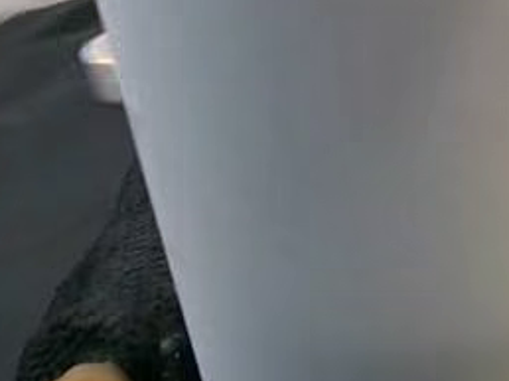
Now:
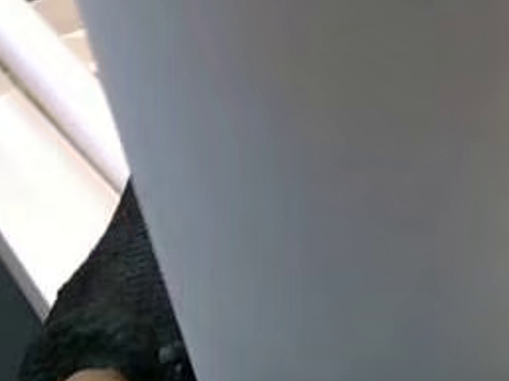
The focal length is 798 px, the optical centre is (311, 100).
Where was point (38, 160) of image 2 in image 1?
hidden
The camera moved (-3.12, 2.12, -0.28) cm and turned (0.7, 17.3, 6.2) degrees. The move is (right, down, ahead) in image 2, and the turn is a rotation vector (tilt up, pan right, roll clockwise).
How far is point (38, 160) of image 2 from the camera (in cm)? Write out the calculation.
Match in image 1: hidden, so can't triangulate
Estimated depth: about 41.2 cm
